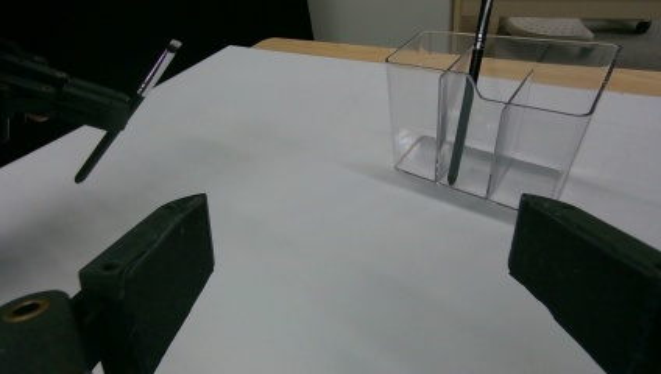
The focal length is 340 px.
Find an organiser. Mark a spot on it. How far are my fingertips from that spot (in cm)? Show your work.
Where the fingertips would meet: at (356, 206), depth ~ 11.2 cm
Organiser: at (535, 92), depth ~ 24.3 cm
Ahead = object depth - fingertip depth = 24.3 - 11.2 = 13.1 cm
Right of the fingertips ~ 14.0 cm
Down from the fingertips ~ -7.4 cm
Distance = sqrt(ahead**2 + right**2 + down**2) = sqrt(13.1**2 + 14.0**2 + (-7.4)**2) = 20.6 cm
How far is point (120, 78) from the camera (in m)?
1.241
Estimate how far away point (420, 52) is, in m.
0.265
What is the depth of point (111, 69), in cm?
120.7
